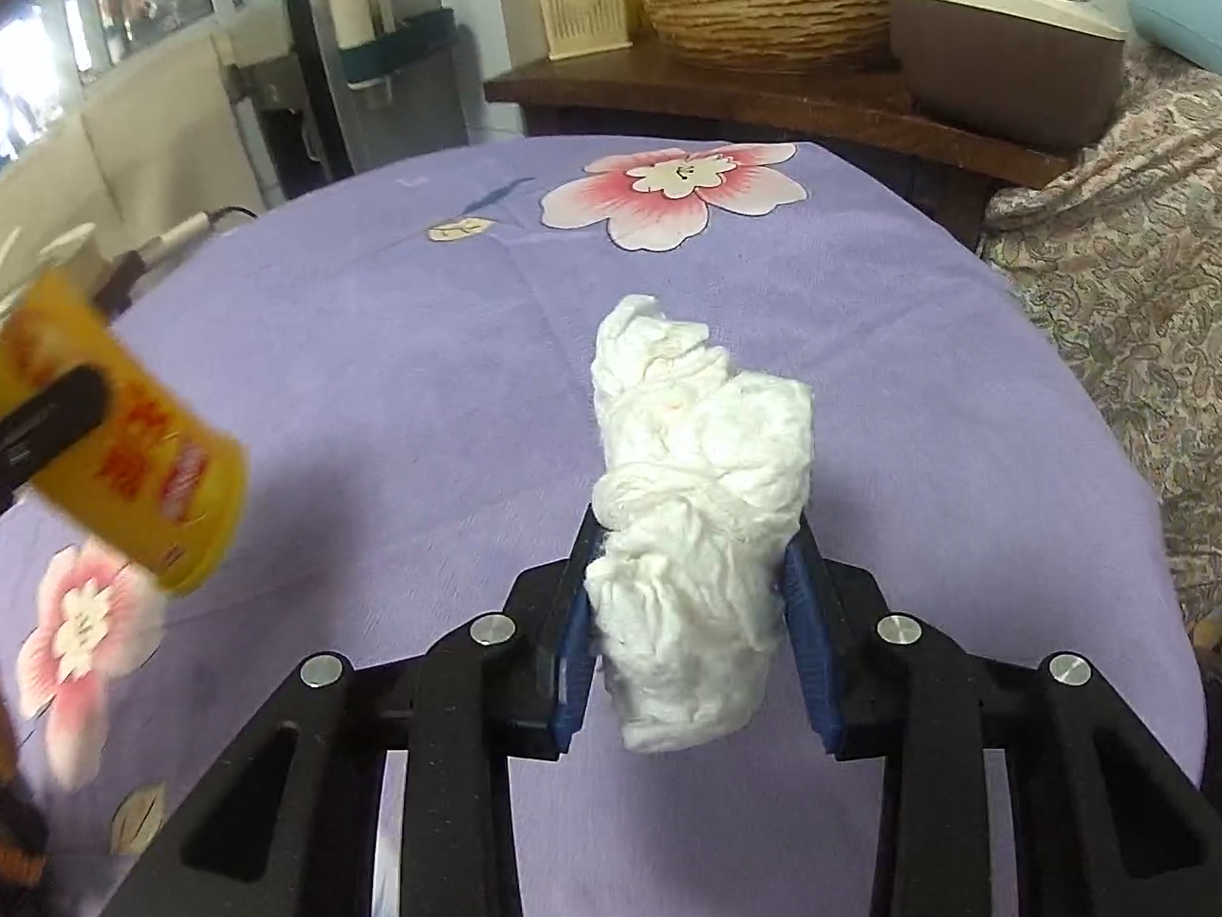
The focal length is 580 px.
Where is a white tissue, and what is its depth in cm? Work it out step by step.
Location: (701, 494)
Opposite edges: (600, 522), (797, 527)
Size in pixels = sqrt((797 - 600)^2 + (527 - 522)^2) = 197 px
Actual size: about 3.6 cm
Depth = focal length * actual size / size in pixels = 580 * 3.6 / 197 = 10.6 cm
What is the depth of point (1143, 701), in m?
0.120
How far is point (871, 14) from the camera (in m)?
0.551
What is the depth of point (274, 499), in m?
0.208
